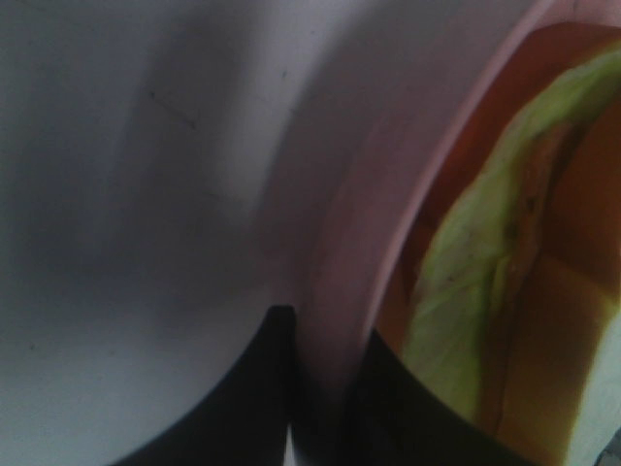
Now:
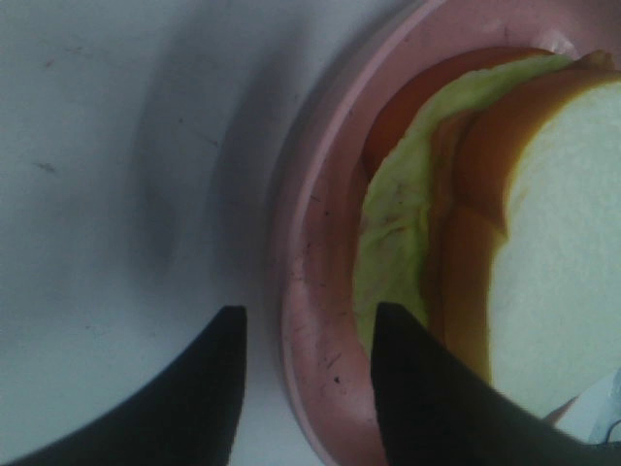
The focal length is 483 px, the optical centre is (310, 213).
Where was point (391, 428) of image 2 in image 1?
on the gripper
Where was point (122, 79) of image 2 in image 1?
[73, 40]
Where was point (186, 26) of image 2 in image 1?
out of view
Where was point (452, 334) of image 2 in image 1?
hidden
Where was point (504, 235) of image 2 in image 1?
moved
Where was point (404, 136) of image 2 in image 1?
moved
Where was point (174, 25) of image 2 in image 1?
out of view
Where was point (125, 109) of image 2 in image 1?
[76, 78]
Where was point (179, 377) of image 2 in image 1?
on the gripper
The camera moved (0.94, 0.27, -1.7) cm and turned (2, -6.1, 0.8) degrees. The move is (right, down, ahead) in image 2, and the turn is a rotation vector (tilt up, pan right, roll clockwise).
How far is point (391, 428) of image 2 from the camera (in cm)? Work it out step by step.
In image 1: it moves with the camera, so can't triangulate
Depth by eye ≈ 10.6 cm
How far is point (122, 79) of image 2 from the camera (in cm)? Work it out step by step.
In image 1: (73, 40)
Lens distortion: small
Corrected for the turn = (73, 40) rotated by (-2, 6.1, -0.8) degrees = (134, 69)
Parallax in x = 134 - 122 = 12 px
Pixels from centre = 134 - 310 = -176 px
Depth = (focal length · move right - pixels from centre · move ahead) / parallax = (483 · 0.94 - (-176) · (-1.7)) / 12 = (454.02 - 299.2) / 12 = 154.82 / 12 = 12.9 cm
